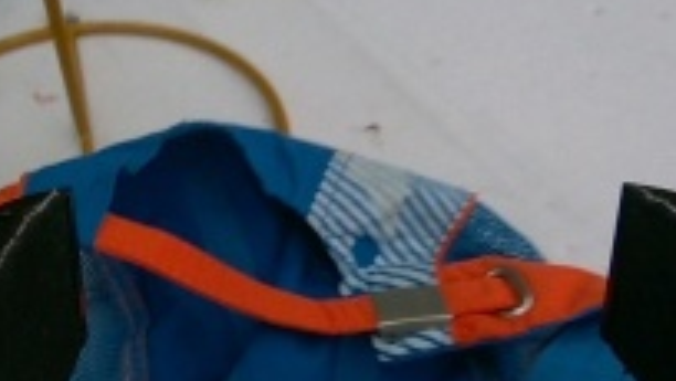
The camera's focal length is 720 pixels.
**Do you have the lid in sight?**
no

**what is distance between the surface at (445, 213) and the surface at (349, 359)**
0.056 m

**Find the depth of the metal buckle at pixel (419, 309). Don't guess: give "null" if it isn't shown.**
0.199 m

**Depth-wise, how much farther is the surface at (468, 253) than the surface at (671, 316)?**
0.132 m

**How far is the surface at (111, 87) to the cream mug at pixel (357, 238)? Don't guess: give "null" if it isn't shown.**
null

